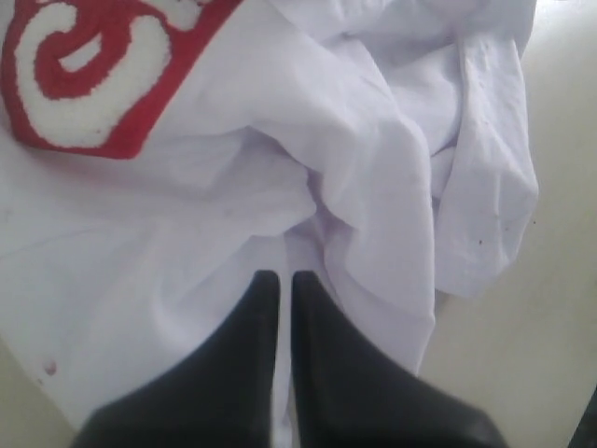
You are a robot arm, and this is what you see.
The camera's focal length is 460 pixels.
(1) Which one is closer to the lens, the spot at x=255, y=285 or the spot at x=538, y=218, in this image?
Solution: spot at x=255, y=285
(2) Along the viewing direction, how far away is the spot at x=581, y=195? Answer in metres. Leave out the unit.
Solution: 0.376
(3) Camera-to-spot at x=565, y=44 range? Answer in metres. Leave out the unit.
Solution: 0.414
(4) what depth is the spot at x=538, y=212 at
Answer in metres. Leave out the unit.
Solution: 0.348
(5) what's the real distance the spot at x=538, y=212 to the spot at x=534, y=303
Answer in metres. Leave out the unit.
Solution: 0.069
